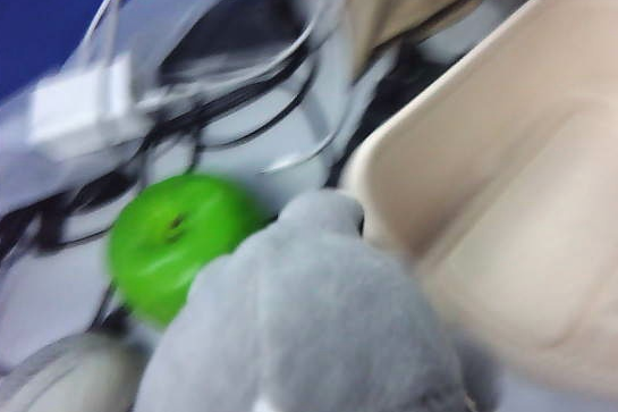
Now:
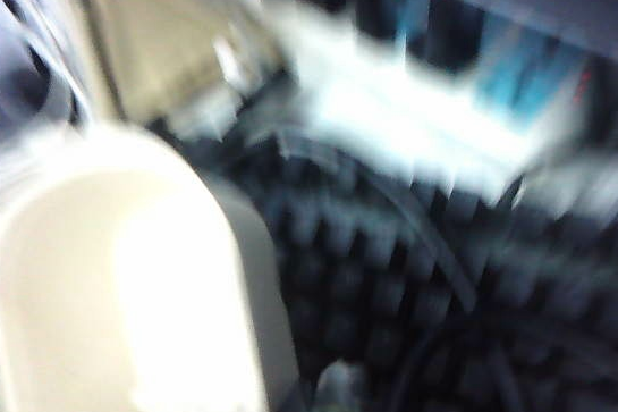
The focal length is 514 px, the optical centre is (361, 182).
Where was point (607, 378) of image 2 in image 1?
out of view
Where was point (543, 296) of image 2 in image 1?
out of view
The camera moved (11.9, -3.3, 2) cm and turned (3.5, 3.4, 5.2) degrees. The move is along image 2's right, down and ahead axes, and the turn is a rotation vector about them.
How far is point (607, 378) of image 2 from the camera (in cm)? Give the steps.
Same point in image 1: out of view, so can't triangulate
Depth ≈ 18.4 cm
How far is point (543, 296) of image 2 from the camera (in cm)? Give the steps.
Same point in image 1: out of view, so can't triangulate
Depth ≈ 20.0 cm
